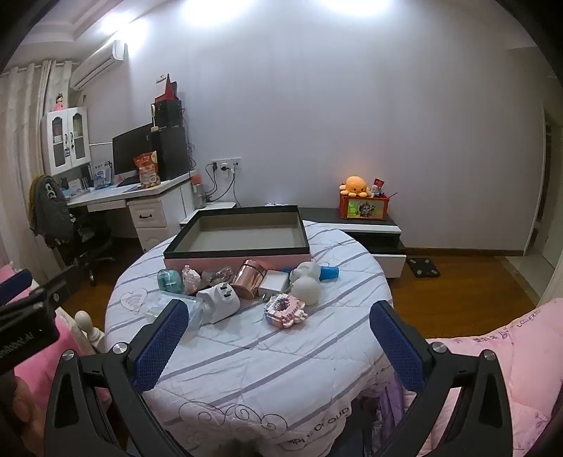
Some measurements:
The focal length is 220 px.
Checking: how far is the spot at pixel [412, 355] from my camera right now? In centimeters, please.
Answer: 6.3
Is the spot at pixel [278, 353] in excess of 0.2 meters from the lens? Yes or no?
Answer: Yes.
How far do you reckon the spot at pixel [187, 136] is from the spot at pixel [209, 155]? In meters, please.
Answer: 0.252
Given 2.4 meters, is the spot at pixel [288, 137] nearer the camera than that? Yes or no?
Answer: Yes.
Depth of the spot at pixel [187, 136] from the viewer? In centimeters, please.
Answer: 146.1
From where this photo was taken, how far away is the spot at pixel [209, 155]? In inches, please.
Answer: 60.7
